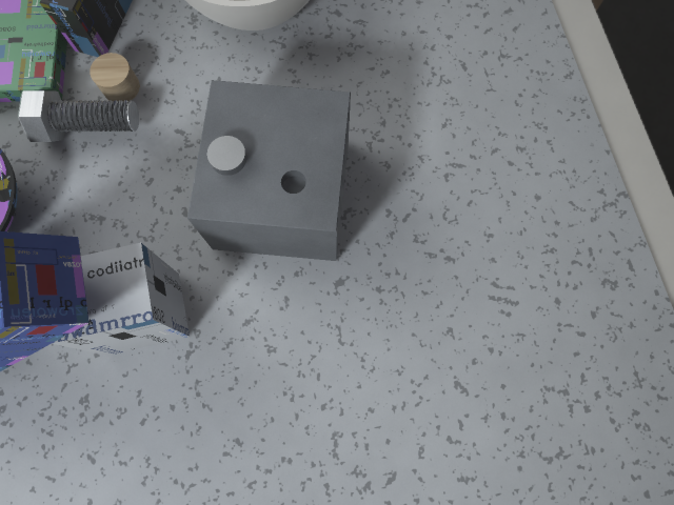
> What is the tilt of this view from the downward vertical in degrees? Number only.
15
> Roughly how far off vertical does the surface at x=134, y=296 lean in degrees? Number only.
90
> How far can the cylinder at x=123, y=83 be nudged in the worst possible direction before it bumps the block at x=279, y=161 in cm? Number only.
7.1
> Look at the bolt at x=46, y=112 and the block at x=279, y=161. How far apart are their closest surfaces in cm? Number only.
5.9
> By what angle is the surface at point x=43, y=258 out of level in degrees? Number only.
49
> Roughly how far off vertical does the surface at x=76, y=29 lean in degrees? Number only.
0
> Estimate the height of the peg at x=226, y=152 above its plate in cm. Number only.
0.7
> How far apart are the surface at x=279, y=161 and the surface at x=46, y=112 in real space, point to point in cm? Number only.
16.3
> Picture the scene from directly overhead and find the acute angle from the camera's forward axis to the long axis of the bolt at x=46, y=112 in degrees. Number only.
89
